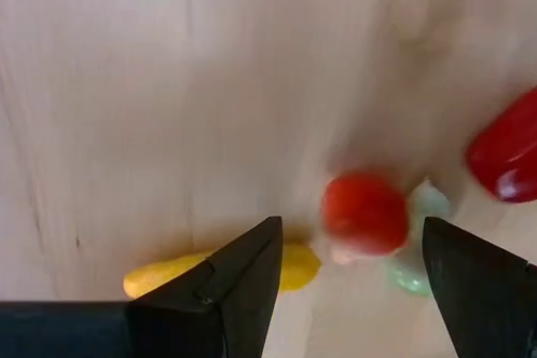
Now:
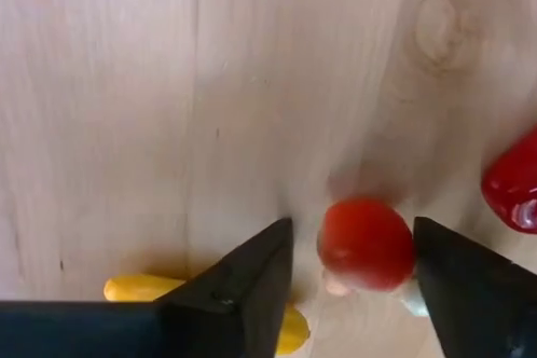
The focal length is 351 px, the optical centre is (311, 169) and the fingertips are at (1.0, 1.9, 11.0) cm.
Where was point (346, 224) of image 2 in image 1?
[344, 198]
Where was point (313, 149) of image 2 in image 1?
[306, 129]
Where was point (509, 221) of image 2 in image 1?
[492, 192]
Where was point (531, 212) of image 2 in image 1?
[510, 183]
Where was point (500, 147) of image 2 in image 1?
[480, 121]
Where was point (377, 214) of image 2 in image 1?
[372, 187]
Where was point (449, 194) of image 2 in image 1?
[436, 167]
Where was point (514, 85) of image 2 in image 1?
[492, 63]
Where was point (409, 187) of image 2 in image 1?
[399, 160]
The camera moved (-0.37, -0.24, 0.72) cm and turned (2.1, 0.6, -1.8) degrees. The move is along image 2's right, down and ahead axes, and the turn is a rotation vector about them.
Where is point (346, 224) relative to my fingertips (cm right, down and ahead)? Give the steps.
In image 1: (344, 198)
Lens distortion: small
Corrected for the turn = (344, 198) rotated by (-2.1, -0.6, 1.8) degrees = (339, 212)
Parallax in y = 212 − 224 = -12 px
Pixels from centre = 212 − 169 = 43 px
Depth = (focal length × move down − pixels from centre × move ahead) ÷ parallax = (351 × (-0.24) − 43 × 0.72) ÷ (-12) = (-84.24 − 30.96) ÷ (-12) = -115.2 ÷ (-12) = 9.6 cm
Right of the camera = (x − centre x) × depth ÷ focal length = (346 − 311) × 9.6 ÷ 351 = 1.0 cm
Down from the camera = (y − centre y) × depth ÷ focal length = (224 − 169) × 9.6 ÷ 351 = 1.5 cm
From the fingertips = (right, down, depth) − fingertips = (1.0, 1.5, 9.6) − (1.0, 1.9, 11.0) = (0.0, -0.4, -1.4) cm
Would closing now pinch that exact spot? yes
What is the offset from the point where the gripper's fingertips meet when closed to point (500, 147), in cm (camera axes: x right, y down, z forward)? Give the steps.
In image 1: (480, 121)
Lens distortion: small
Corrected for the turn = (480, 121) rotated by (-2.1, -0.6, 1.8) degrees = (476, 139)
Parallax in x = 476 − 500 = -24 px
Pixels from centre = 476 − 311 = 165 px
Depth = (focal length × move right − pixels from centre × move ahead) ÷ parallax = (351 × (-0.37) − 165 × 0.72) ÷ (-24) = (-129.87 − 118.8) ÷ (-24) = -248.67 ÷ (-24) = 10.4 cm
Right of the camera = (x − centre x) × depth ÷ focal length = (500 − 311) × 10.4 ÷ 351 = 5.6 cm
Down from the camera = (y − centre y) × depth ÷ focal length = (147 − 169) × 10.4 ÷ 351 = -0.7 cm
From the fingertips = (right, down, depth) − fingertips = (5.6, -0.7, 10.4) − (1.0, 1.9, 11.0) = (4.6, -2.6, -0.6) cm
Would closing now pinch that exact spot? no
